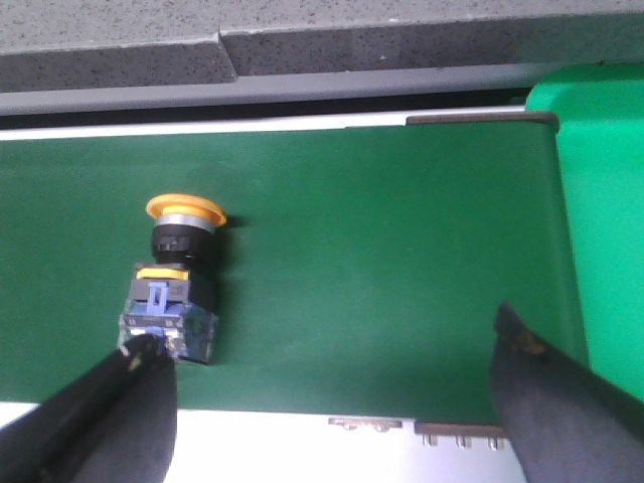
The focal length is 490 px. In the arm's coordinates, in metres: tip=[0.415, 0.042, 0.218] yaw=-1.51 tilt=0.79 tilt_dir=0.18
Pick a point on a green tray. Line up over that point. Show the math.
Green tray: pixel (378, 244)
Where the gripper would land: (365, 409)
Error right in the image ≈ 0.012 m
Error up in the image ≈ 0.077 m
Image right, in the arm's axes = (cos(yaw), sin(yaw)) = (cos(-1.51), sin(-1.51)) = (0.061, -0.998)
Image up, in the arm's axes = (-sin(yaw), cos(yaw)) = (0.998, 0.061)
Move = error right × image right + error up × image up = 0.012 × (0.061, -0.998) + 0.077 × (0.998, 0.061) = (0.078, -0.007) m
Goal = tip + move = (0.415, 0.042) + (0.078, -0.007) = (0.493, 0.035) m
Distance to move = √(0.078² + (-0.007)²) = 0.078 m
Lined up before the move (within 0.02 m)? 0.078 ≥ 0.02, so no
